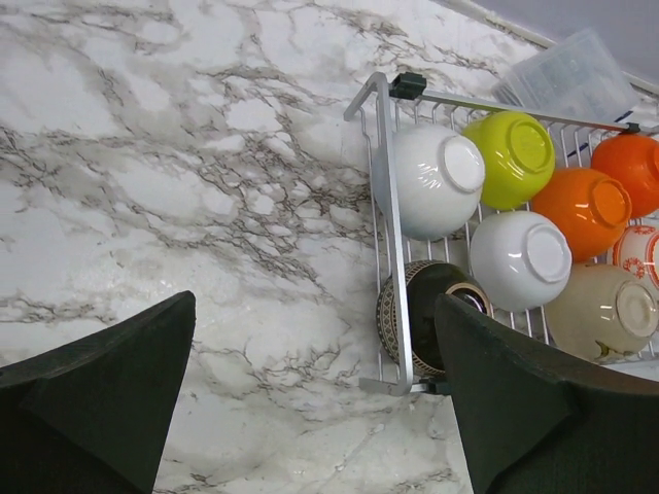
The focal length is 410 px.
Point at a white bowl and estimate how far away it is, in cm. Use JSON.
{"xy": [520, 257], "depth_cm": 39.1}
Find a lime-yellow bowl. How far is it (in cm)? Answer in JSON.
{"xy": [513, 143], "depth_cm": 41.1}
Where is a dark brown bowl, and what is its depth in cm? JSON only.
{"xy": [428, 278], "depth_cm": 35.9}
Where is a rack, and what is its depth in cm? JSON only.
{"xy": [406, 98], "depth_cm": 42.1}
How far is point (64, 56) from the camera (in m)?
0.379
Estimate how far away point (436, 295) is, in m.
0.340
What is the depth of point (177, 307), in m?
0.132
